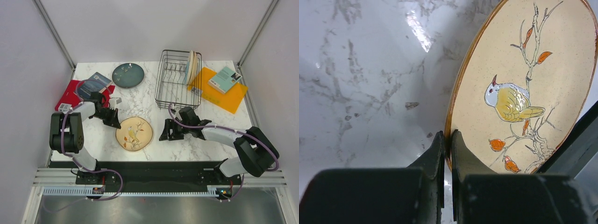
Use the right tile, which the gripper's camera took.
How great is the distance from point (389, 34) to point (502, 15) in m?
0.09

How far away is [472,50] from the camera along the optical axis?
0.452 feet

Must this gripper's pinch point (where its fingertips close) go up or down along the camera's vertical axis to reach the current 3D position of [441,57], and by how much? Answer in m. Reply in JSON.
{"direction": "up", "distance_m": 0.060}

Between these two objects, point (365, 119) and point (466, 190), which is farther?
point (365, 119)

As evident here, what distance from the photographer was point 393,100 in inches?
5.17

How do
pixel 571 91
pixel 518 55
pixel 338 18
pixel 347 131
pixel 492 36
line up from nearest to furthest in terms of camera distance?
pixel 338 18, pixel 347 131, pixel 492 36, pixel 518 55, pixel 571 91

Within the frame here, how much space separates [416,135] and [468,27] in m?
0.10

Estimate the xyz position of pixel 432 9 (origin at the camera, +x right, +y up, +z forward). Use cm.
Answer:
(-1.2, 6.9, 12.1)

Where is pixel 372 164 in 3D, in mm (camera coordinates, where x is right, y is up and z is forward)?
(-61, -40, 142)

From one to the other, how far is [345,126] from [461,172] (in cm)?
9.2

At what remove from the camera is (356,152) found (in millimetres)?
132

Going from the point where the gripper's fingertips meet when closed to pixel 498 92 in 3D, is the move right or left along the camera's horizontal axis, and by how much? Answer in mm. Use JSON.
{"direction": "right", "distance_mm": 46}

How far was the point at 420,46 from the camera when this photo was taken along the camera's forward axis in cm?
12.6

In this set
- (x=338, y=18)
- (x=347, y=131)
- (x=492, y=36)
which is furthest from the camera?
(x=492, y=36)

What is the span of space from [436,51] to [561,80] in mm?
159

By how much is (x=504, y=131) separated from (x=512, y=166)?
0.05 metres

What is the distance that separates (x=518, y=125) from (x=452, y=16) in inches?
5.24

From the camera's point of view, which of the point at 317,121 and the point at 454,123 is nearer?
the point at 317,121

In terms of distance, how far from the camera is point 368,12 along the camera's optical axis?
104 millimetres

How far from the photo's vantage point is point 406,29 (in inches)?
4.64

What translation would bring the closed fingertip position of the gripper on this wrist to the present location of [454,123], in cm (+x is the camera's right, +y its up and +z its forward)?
(0.4, 0.9, 0.2)

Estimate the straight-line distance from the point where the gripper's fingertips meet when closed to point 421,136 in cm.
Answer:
2.4

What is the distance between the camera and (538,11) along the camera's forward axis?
0.505ft

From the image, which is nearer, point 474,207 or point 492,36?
point 474,207

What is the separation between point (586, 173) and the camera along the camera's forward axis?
1.357 ft

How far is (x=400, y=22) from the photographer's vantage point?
115 mm

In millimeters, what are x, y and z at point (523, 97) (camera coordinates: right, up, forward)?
(76, 16, 191)
